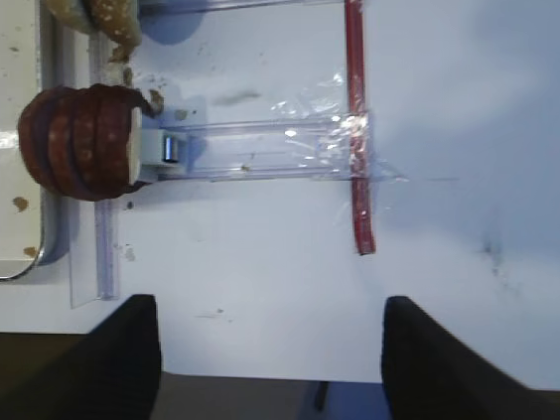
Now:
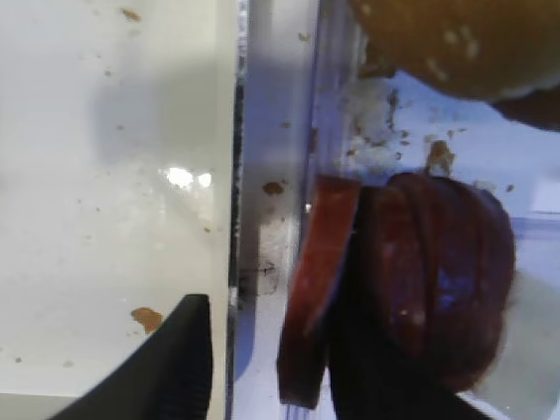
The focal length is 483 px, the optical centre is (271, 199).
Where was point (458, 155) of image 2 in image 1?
[164, 95]
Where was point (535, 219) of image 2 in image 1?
[209, 125]
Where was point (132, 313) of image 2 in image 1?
[13, 201]
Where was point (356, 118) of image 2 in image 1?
[113, 82]
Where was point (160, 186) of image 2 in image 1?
hidden
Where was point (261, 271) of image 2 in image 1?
hidden
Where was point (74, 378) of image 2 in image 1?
out of view
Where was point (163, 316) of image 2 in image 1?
[27, 201]
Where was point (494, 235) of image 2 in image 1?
[117, 90]
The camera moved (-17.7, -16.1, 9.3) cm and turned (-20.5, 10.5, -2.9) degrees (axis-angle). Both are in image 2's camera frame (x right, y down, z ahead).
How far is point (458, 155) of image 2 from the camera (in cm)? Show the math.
In image 1: (164, 95)
Lens distortion: small
Corrected for the turn = (164, 95) rotated by (20.5, -10.5, 2.9) degrees = (49, -136)
Shift in x = 49 - 458 = -409 px
Pixels from centre = 49 - 271 = -222 px
Depth = (focal length * move right - pixels from centre * move ahead) / shift = (483 * (-17.7) - (-222) * 9.3) / (-409) = (-8549.1 - (-2064.6)) / (-409) = -6484.5 / (-409) = 15.9 cm
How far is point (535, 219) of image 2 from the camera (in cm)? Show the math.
In image 1: (209, 125)
Lens distortion: small
Corrected for the turn = (209, 125) rotated by (20.5, -10.5, 2.9) degrees = (109, -86)
Shift in x = 109 - 535 = -426 px
Pixels from centre = 109 - 271 = -162 px
Depth = (focal length * move right - pixels from centre * move ahead) / shift = (483 * (-17.7) - (-162) * 9.3) / (-426) = (-8549.1 - (-1506.6)) / (-426) = -7042.5 / (-426) = 16.5 cm
